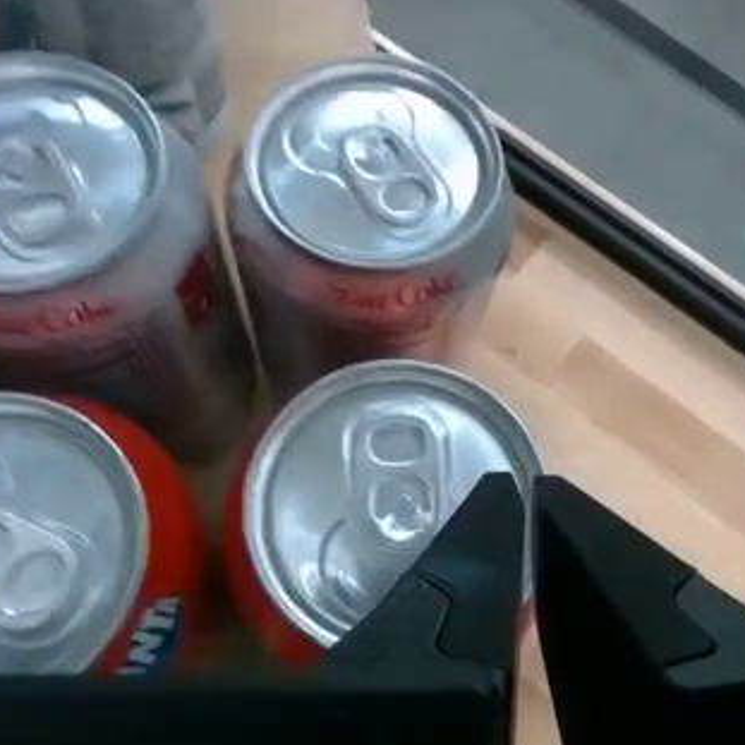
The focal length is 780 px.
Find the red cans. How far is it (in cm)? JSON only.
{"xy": [384, 475], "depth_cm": 14.2}
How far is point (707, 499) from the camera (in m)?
0.431
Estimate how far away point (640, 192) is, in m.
1.509
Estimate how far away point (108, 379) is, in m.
0.170
